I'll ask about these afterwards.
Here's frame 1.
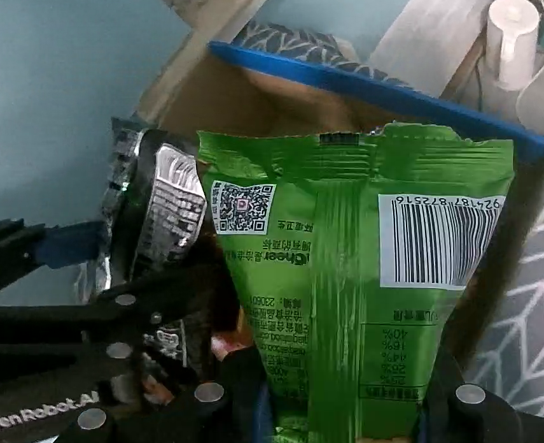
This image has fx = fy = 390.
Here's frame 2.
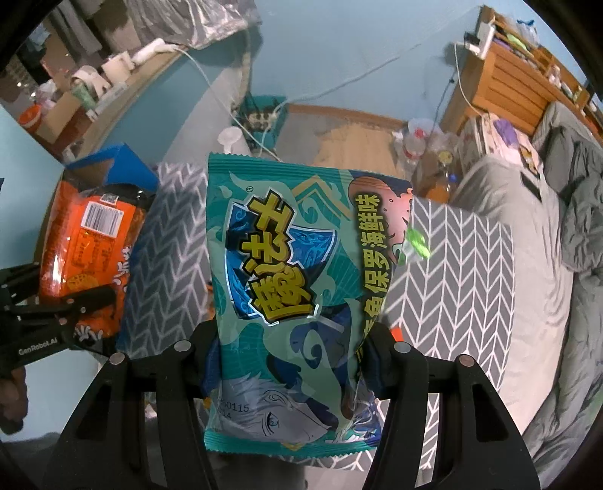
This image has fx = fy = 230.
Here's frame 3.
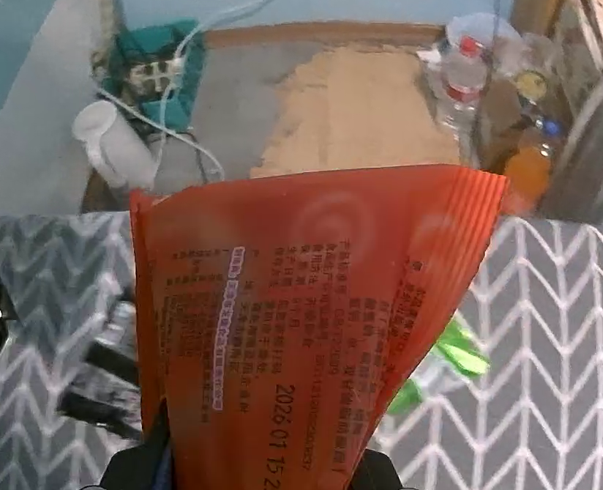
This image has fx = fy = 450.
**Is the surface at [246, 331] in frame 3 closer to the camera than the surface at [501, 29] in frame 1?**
yes

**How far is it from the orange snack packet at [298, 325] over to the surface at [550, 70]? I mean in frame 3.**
approximately 1.028 m

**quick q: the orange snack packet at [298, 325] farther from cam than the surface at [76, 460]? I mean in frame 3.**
no

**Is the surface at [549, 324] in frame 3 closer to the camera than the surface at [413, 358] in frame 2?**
no

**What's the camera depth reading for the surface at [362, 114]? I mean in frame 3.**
approximately 1.174 m

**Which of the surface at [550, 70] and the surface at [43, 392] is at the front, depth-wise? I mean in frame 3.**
the surface at [43, 392]

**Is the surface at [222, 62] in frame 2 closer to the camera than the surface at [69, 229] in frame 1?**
no

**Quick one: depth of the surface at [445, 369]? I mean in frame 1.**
approximately 0.083 m

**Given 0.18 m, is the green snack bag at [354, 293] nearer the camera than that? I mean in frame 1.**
yes

